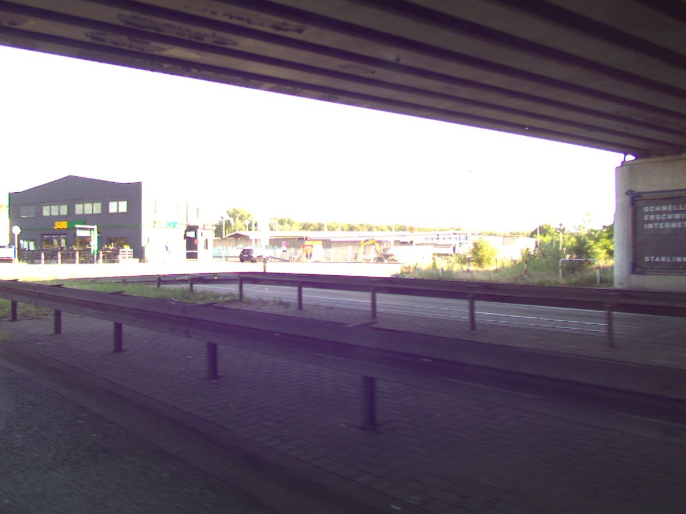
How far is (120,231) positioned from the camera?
166 ft

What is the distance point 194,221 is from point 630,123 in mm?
46982

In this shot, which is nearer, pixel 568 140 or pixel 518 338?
pixel 518 338

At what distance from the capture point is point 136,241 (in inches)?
1951

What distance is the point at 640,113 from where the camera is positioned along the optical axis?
635 inches

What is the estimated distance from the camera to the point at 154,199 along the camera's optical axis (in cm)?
5102

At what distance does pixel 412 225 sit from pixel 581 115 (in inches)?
631

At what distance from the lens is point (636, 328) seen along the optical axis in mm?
11609

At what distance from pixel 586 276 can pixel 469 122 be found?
503 inches

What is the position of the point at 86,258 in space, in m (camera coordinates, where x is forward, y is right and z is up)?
(47.85, -23.06, -0.14)

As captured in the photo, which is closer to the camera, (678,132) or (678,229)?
(678,132)

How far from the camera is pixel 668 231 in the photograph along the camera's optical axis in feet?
69.9

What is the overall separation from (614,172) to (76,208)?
4680cm

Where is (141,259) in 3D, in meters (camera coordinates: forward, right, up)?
(49.57, -18.57, -0.23)

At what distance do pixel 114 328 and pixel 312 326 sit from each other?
126 inches

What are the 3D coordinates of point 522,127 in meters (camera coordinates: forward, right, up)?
(17.62, 5.29, 3.78)

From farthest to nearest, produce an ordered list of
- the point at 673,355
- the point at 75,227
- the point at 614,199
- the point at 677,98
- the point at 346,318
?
the point at 75,227, the point at 614,199, the point at 677,98, the point at 346,318, the point at 673,355

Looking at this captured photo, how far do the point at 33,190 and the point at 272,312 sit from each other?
52788mm

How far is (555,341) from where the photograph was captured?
8283 mm

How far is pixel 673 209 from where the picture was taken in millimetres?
21250

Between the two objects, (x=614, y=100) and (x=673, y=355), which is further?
(x=614, y=100)

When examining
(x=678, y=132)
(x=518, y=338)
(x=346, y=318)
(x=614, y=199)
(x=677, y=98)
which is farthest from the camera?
(x=614, y=199)

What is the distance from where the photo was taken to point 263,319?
33.2 ft
